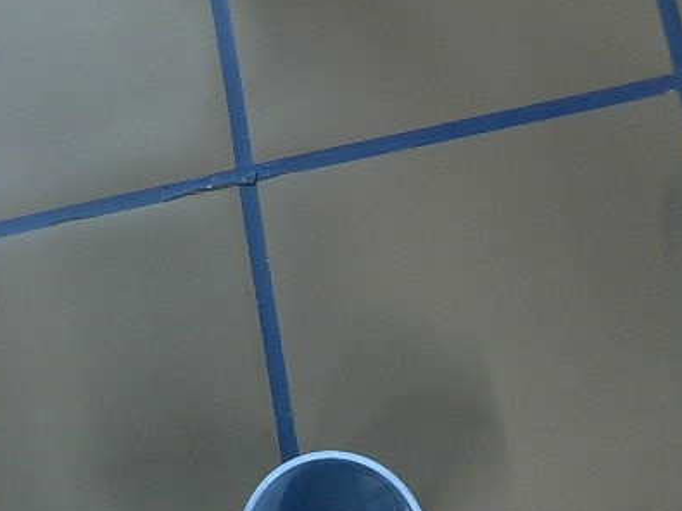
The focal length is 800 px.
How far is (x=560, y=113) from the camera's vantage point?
446mm

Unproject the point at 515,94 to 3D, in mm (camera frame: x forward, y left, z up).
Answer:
(450, -94, 87)

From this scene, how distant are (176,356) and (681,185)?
0.28 metres

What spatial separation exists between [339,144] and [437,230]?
0.241 ft

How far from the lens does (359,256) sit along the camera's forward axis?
1.446 feet

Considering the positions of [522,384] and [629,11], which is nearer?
[522,384]

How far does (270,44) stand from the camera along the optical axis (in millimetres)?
469

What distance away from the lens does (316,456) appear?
1.093ft

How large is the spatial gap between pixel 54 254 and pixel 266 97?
152mm

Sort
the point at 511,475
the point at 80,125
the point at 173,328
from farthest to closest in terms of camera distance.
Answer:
the point at 80,125 > the point at 173,328 > the point at 511,475

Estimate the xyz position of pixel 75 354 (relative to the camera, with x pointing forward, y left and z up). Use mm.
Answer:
(444, 151, -56)

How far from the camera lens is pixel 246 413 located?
1.409 ft

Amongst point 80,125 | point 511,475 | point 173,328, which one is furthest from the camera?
point 80,125

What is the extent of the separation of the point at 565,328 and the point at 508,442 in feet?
0.22

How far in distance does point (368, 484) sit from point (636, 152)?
8.79 inches

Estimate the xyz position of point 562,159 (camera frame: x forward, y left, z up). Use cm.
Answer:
(44.1, -11.7, 5.0)

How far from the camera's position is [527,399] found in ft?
1.37

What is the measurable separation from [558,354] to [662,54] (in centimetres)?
17.0

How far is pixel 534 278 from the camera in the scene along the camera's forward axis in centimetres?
43.0

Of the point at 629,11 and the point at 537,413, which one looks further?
the point at 629,11

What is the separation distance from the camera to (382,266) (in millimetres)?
439

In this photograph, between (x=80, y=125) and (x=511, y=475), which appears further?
(x=80, y=125)

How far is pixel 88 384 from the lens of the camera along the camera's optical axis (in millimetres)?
440
